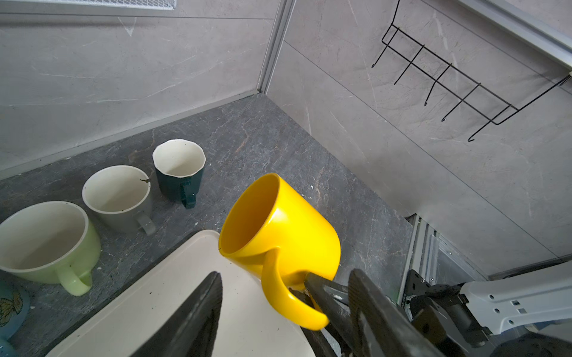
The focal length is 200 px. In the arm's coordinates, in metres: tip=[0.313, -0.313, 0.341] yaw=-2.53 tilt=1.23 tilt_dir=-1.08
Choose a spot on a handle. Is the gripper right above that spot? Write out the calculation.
Handle: pixel (293, 309)
Spot straight below the gripper: (218, 343)
Offset right in the image ≈ 0.018 m
Offset up in the image ≈ -0.003 m
Image right, in the arm's axes = (cos(yaw), sin(yaw)) = (cos(-2.53), sin(-2.53)) = (-0.819, -0.574)
Image up, in the arm's axes = (-sin(yaw), cos(yaw)) = (0.574, -0.819)
Move = offset right × image right + offset up × image up = 0.018 × (-0.819, -0.574) + (-0.003) × (0.574, -0.819) = (-0.016, -0.008) m
Goal = tip + move = (0.313, -0.313) + (-0.016, -0.008) = (0.297, -0.321) m
Length of the move = √((-0.016)² + (-0.008)²) = 0.018 m
Lined up (within 0.02 m)? 0.018 < 0.02, so yes
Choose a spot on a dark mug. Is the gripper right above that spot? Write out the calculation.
Dark mug: pixel (179, 159)
Spot straight below the gripper: (218, 343)
Offset right in the image ≈ -0.136 m
Offset up in the image ≈ 0.253 m
Image right, in the arm's axes = (cos(yaw), sin(yaw)) = (cos(-2.53), sin(-2.53)) = (-0.819, -0.574)
Image up, in the arm's axes = (-sin(yaw), cos(yaw)) = (0.574, -0.819)
Move = offset right × image right + offset up × image up = -0.136 × (-0.819, -0.574) + 0.253 × (0.574, -0.819) = (0.257, -0.129) m
Goal = tip + move = (0.313, -0.313) + (0.257, -0.129) = (0.570, -0.442) m
Length of the move = √(0.257² + (-0.129)²) = 0.288 m
Lined up (within 0.02 m)? 0.288 ≥ 0.02, so no
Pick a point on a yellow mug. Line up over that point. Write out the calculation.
Yellow mug: pixel (278, 238)
Spot straight below the gripper: (218, 343)
Offset right in the image ≈ 0.009 m
Offset up in the image ≈ 0.039 m
Image right, in the arm's axes = (cos(yaw), sin(yaw)) = (cos(-2.53), sin(-2.53)) = (-0.819, -0.574)
Image up, in the arm's axes = (-sin(yaw), cos(yaw)) = (0.574, -0.819)
Move = offset right × image right + offset up × image up = 0.009 × (-0.819, -0.574) + 0.039 × (0.574, -0.819) = (0.015, -0.037) m
Goal = tip + move = (0.313, -0.313) + (0.015, -0.037) = (0.328, -0.350) m
Length of the move = √(0.015² + (-0.037)²) = 0.040 m
Lined up to begin with (within 0.02 m)? 0.040 ≥ 0.02, so no
